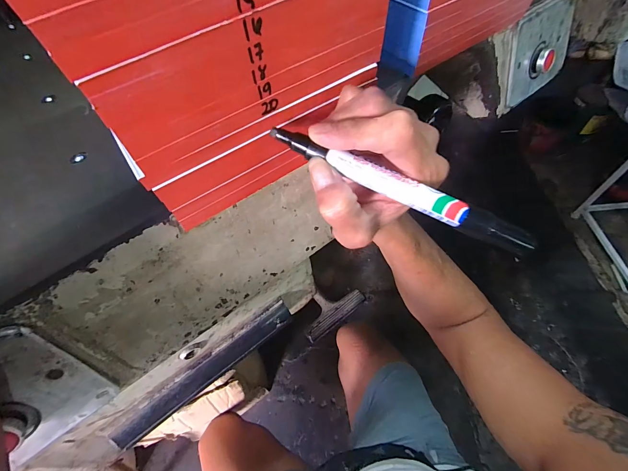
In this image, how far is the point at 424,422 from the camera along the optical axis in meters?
0.598

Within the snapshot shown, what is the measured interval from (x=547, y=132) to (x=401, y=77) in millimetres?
1395

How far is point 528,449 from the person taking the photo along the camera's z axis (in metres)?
0.244

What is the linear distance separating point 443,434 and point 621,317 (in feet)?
2.815

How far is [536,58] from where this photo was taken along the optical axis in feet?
1.247

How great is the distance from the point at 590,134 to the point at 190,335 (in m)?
1.866

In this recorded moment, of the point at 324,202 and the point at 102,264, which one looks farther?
the point at 102,264

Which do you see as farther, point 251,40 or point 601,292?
point 601,292

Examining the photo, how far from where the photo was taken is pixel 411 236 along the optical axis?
10.91 inches

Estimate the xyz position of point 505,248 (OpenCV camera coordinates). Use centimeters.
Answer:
(71.2, 4.7, 112.6)

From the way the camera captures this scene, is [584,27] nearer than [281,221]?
No

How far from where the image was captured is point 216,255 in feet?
0.797

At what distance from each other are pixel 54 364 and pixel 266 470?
53.8 cm

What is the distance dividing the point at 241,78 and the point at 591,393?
4.153 feet

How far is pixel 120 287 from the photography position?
0.209m

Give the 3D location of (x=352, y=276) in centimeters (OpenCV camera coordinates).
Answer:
(13.7, 14.4, 107.5)

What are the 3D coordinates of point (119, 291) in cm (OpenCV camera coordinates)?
(-13.5, 3.9, 21.0)

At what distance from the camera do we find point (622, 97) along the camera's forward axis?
3.989ft

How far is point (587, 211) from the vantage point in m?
1.149

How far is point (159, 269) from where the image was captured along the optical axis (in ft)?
0.721

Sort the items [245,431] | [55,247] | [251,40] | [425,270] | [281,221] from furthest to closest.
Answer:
[245,431] > [425,270] > [281,221] > [55,247] > [251,40]

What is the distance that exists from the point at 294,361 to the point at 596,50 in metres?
1.787

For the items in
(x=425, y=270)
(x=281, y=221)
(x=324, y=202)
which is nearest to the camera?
(x=324, y=202)
